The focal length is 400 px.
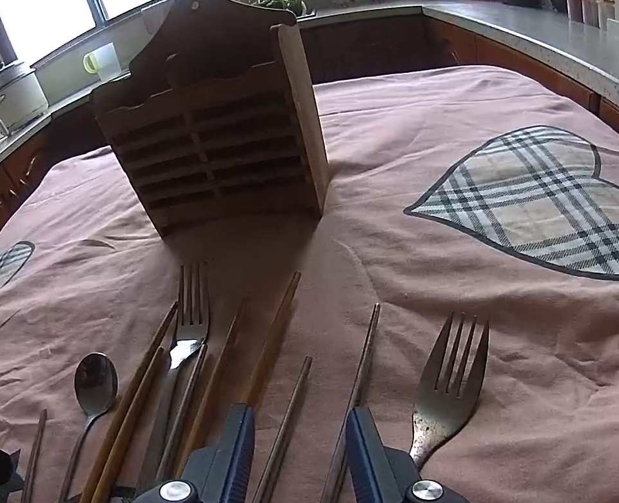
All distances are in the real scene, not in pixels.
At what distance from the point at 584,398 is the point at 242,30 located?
30.6cm

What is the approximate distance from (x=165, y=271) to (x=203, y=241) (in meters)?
0.04

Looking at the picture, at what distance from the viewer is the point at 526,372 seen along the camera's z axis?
0.502ft

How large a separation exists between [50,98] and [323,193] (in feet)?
7.26

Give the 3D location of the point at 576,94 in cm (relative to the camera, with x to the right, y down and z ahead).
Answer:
(35.0, -22.4, 41.1)

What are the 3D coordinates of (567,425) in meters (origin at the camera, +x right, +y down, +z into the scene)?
(0.106, 0.065, 0.125)

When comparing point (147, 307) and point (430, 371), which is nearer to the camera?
point (430, 371)

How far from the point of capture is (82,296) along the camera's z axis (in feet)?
0.89

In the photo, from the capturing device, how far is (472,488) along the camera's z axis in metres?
0.12

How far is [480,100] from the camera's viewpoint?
15.98 inches

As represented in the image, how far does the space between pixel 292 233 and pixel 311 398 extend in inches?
5.25

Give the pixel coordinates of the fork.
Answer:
(450,381)

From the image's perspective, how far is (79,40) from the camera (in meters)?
1.68

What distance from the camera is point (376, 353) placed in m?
0.18

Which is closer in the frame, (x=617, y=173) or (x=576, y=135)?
(x=617, y=173)

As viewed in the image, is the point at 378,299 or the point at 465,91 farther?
the point at 465,91

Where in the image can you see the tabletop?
[611,387]

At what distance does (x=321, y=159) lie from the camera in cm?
30.2

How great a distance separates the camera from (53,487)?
0.15 meters
